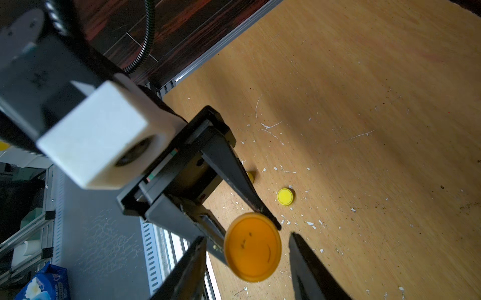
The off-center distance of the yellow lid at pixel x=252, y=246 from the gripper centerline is 0.5 centimetres right.
